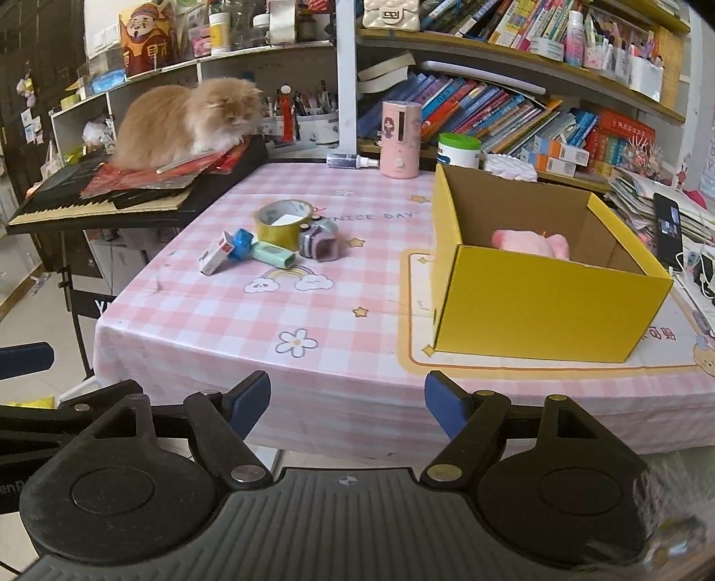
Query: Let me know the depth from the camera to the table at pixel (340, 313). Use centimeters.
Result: about 35.6 centimeters
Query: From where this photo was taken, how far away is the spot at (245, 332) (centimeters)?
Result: about 33.5 centimeters
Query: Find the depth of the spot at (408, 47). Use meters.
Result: about 0.635 meters
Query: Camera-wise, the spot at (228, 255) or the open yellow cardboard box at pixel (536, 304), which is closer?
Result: the open yellow cardboard box at pixel (536, 304)
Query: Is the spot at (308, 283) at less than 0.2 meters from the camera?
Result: nope
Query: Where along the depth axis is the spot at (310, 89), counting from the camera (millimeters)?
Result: about 879 millimeters
